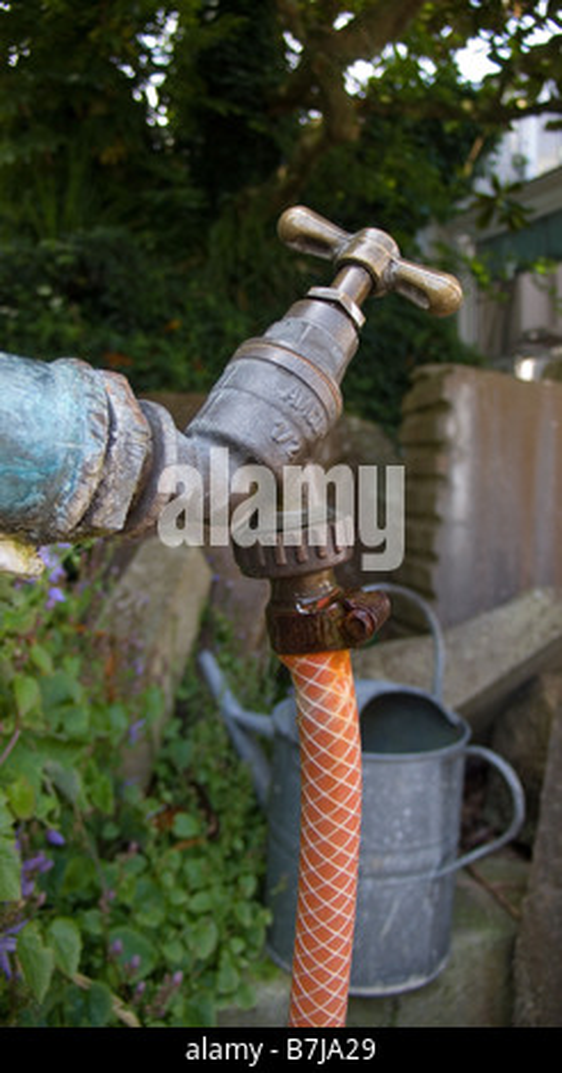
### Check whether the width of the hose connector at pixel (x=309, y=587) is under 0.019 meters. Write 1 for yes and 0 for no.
0

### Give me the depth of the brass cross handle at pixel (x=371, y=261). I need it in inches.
14.5 inches

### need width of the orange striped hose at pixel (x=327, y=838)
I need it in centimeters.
1.5 centimeters

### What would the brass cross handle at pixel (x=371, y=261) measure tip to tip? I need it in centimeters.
6.1 centimeters

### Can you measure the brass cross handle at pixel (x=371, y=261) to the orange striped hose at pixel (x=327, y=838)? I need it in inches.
6.9 inches

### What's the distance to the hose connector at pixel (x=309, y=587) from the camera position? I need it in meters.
0.370 meters

